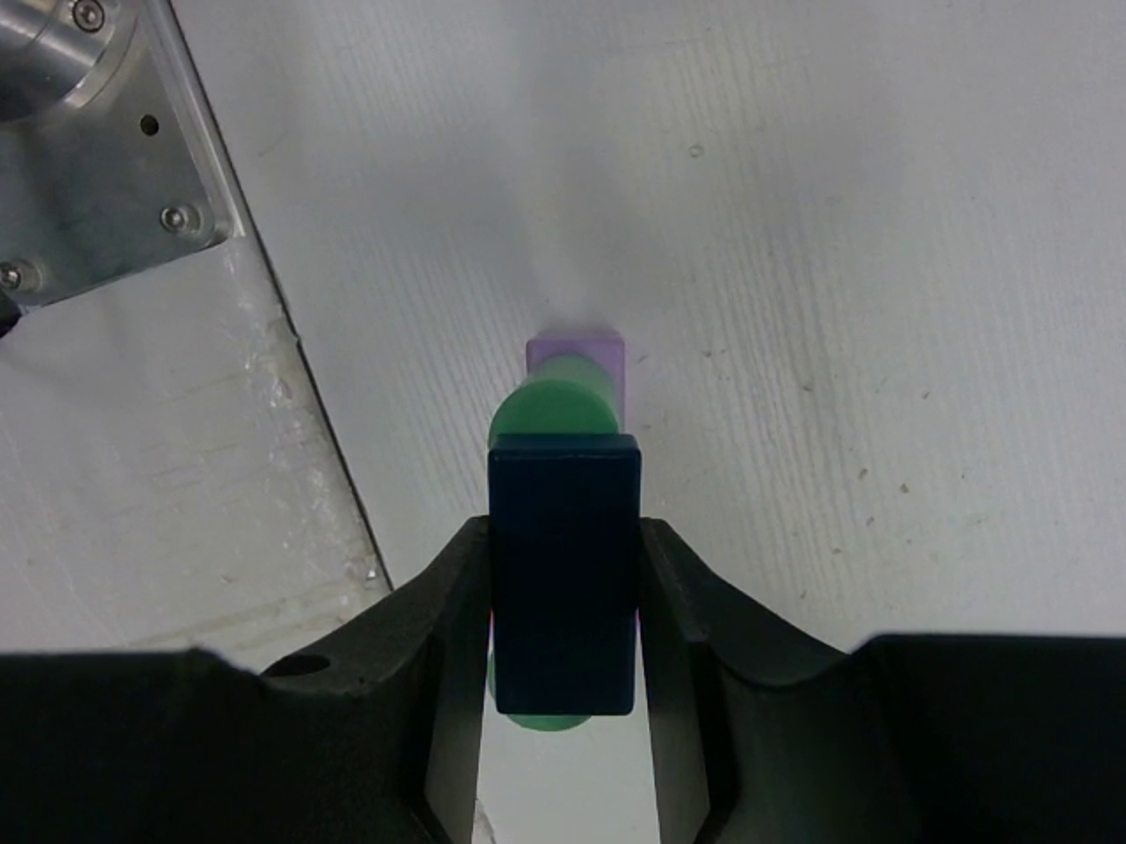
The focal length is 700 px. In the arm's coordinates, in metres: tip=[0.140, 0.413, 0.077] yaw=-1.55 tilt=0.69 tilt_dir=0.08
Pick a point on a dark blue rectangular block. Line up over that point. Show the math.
Dark blue rectangular block: pixel (565, 493)
Spot straight below the gripper: (570, 516)
Gap right in the image ≈ 0.000 m
Gap up in the image ≈ 0.009 m
Image right, in the arm's axes = (cos(yaw), sin(yaw)) = (cos(-1.55), sin(-1.55)) = (0.021, -1.000)
Image up, in the arm's axes = (-sin(yaw), cos(yaw)) = (1.000, 0.021)
Move = gap right × image right + gap up × image up = 0.000 × (0.021, -1.000) + 0.009 × (1.000, 0.021) = (0.009, 0.000) m
New position = tip + move = (0.140, 0.413) + (0.009, 0.000) = (0.149, 0.413) m
Distance to move = √(0.009² + 0.000²) = 0.009 m
Lined up before moving (within 0.02 m)? 0.009 < 0.02, so yes
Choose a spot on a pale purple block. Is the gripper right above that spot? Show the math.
Pale purple block: pixel (604, 350)
Spot straight below the gripper: (570, 516)
Gap right in the image ≈ 0.007 m
Gap up in the image ≈ 0.030 m
Image right, in the arm's axes = (cos(yaw), sin(yaw)) = (cos(-1.55), sin(-1.55)) = (0.021, -1.000)
Image up, in the arm's axes = (-sin(yaw), cos(yaw)) = (1.000, 0.021)
Move = gap right × image right + gap up × image up = 0.007 × (0.021, -1.000) + 0.030 × (1.000, 0.021) = (0.030, -0.006) m
New position = tip + move = (0.140, 0.413) + (0.030, -0.006) = (0.170, 0.407) m
Distance to move = √(0.030² + (-0.006)²) = 0.031 m
Lined up (within 0.02 m)? 0.031 ≥ 0.02, so no
